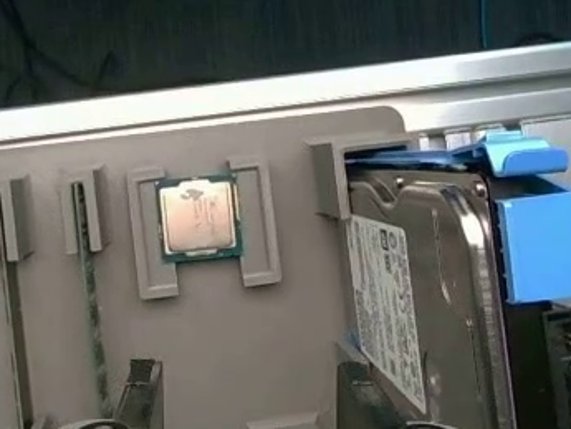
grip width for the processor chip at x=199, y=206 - 3.5 centimeters
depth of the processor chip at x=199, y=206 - 29.8 centimeters
